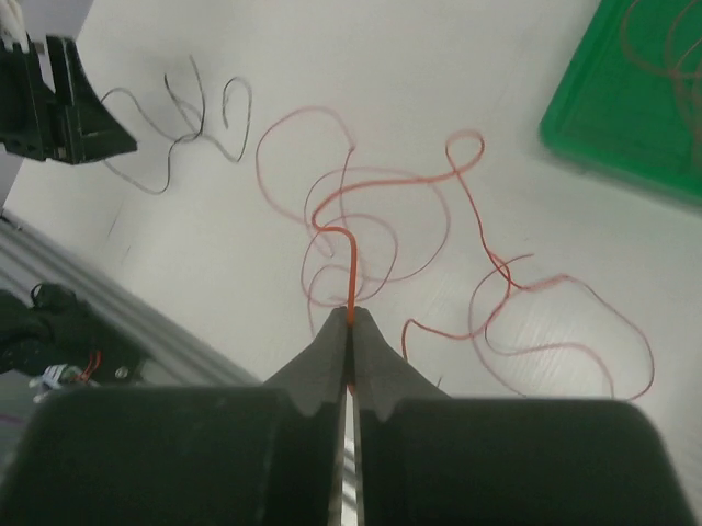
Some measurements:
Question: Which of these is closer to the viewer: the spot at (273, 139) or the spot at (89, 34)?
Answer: spot at (273, 139)

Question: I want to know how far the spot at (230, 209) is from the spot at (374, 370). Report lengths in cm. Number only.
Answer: 45.6

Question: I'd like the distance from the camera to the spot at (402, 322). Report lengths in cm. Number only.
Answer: 43.4

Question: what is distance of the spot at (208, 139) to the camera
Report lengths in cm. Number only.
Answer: 53.0

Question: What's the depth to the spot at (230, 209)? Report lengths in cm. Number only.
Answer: 50.9

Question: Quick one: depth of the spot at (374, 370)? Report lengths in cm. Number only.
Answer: 8.7

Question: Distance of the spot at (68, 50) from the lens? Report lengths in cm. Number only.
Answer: 33.8

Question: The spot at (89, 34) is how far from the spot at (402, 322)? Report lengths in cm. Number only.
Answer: 61.5

